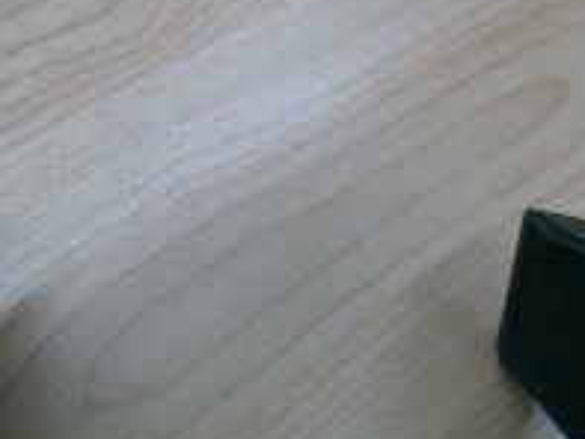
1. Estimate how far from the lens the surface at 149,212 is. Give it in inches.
around 4.2in
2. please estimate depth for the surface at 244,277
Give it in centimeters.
around 10.5cm
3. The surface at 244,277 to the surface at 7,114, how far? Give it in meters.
around 0.053m
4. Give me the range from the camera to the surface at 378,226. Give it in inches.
around 4.4in
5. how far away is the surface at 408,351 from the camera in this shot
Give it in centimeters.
around 10.3cm
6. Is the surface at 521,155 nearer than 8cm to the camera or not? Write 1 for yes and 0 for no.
0
